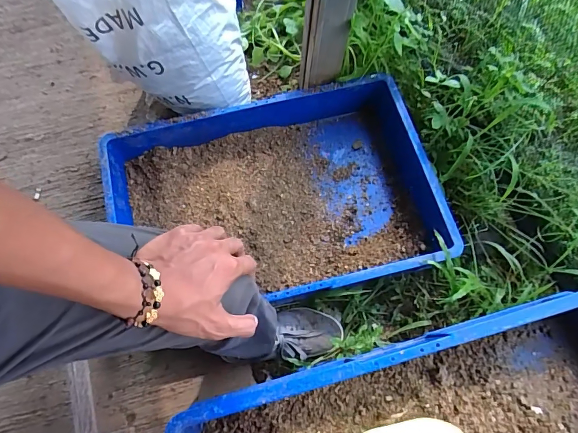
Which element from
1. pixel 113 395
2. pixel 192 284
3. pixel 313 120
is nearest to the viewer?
pixel 192 284

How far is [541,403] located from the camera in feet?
2.078

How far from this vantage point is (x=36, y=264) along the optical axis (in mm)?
241

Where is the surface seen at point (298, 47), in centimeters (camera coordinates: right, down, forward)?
(2.4, -47.0, 106.9)

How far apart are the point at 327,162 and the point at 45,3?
994 millimetres

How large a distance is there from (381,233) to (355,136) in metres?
0.268

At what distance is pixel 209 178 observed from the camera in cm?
92.8

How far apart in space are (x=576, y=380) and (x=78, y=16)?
40.07 inches

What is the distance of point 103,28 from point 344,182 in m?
0.608

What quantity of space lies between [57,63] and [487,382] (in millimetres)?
1287

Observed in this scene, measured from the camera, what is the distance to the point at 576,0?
0.925m

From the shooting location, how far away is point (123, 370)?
0.800 metres

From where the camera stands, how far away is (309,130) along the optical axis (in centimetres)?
100.9

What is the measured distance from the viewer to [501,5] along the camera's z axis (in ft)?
2.842

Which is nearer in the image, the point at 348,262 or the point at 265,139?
the point at 348,262

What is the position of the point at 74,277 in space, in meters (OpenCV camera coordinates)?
(-0.151, 0.043, 0.261)

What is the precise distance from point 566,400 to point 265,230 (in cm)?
61.0

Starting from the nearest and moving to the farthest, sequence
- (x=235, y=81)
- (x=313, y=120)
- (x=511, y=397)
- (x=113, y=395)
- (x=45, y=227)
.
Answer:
(x=45, y=227) → (x=511, y=397) → (x=113, y=395) → (x=235, y=81) → (x=313, y=120)

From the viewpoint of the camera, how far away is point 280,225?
2.953 feet

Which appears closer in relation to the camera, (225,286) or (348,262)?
(225,286)

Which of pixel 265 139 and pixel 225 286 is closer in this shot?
pixel 225 286

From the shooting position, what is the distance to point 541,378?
2.127 feet

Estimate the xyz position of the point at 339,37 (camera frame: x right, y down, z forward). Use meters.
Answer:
(0.108, -0.385, 0.834)
